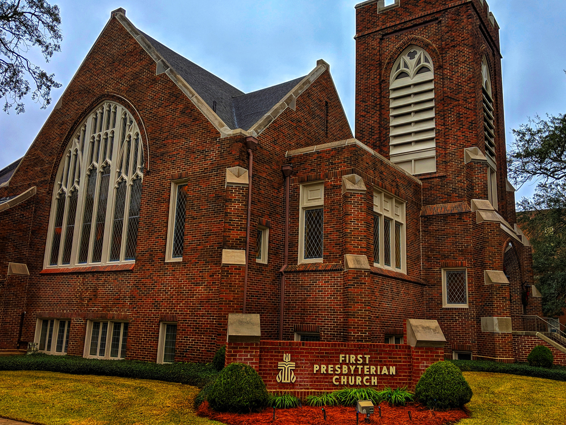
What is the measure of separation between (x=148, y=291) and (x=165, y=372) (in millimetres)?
3488

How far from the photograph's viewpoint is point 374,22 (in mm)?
22792

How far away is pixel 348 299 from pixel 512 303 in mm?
8179

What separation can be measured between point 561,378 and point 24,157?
21.3m

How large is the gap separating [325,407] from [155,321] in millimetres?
6962

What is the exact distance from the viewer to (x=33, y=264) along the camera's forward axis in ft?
63.1

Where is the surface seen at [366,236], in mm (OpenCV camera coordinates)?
(2375, 669, 14383)

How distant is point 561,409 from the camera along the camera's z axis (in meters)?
10.4

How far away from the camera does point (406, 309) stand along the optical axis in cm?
1622

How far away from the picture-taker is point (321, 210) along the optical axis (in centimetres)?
1528

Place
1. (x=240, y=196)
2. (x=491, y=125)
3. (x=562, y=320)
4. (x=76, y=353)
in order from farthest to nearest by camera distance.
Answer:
(x=562, y=320)
(x=491, y=125)
(x=76, y=353)
(x=240, y=196)

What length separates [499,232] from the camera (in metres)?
17.4

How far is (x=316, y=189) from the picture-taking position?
15422 mm

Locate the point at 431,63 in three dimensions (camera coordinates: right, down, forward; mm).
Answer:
(6222, -6217, 20952)

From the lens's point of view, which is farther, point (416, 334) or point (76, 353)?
point (76, 353)

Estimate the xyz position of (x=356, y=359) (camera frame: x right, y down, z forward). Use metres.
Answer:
(1.55, 3.08, 10.66)

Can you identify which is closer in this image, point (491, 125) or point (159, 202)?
point (159, 202)

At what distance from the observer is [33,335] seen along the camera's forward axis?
18.4m

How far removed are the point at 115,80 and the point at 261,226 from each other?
8.63 meters

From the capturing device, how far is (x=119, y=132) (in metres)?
18.1

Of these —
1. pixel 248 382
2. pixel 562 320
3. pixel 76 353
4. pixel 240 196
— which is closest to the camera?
pixel 248 382

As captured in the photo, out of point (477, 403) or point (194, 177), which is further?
point (194, 177)

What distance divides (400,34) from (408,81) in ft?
7.74
